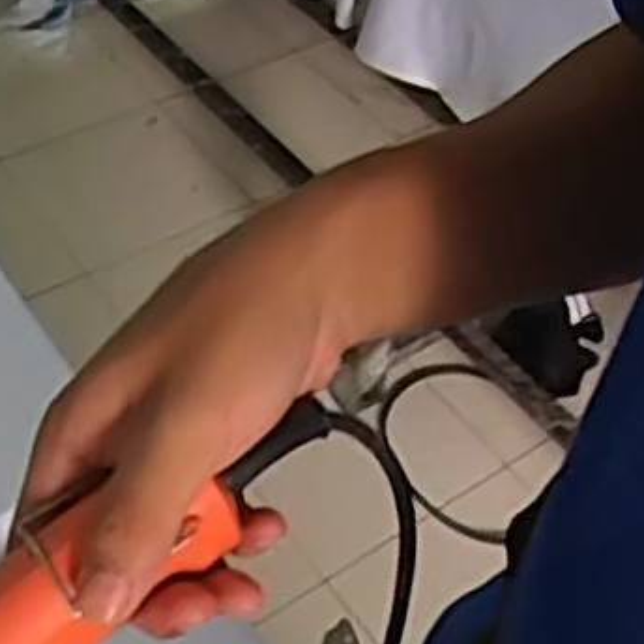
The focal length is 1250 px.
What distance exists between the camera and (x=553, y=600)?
1.257 ft

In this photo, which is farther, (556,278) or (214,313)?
(556,278)

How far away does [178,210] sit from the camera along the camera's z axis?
2175 mm

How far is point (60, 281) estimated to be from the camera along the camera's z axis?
2.01 m

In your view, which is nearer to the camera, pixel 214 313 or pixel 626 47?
pixel 214 313

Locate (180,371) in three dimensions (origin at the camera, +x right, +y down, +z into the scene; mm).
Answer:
(-40, 13, 359)

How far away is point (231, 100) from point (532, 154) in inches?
72.93

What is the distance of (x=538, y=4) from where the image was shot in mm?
1190

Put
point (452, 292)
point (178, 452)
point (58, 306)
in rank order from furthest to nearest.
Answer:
point (58, 306), point (452, 292), point (178, 452)

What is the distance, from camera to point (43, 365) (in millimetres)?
697

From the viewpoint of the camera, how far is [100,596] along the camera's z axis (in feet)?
1.15

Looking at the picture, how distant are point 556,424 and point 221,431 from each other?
1.38 metres

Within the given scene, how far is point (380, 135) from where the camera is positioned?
7.905ft

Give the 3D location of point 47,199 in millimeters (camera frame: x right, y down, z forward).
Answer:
(-468, -210, 2126)

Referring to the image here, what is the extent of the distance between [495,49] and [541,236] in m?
0.80

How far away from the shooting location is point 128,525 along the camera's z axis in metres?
0.35

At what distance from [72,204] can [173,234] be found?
18.0 centimetres

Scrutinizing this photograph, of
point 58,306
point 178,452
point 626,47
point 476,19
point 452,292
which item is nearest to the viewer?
point 178,452

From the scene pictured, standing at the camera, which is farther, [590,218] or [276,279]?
[590,218]

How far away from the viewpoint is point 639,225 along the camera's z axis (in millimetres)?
465

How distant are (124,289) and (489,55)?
979 millimetres

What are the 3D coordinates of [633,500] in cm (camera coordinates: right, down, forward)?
(8.3, 4.7, 34.2)

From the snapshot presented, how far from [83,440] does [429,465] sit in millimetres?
1429
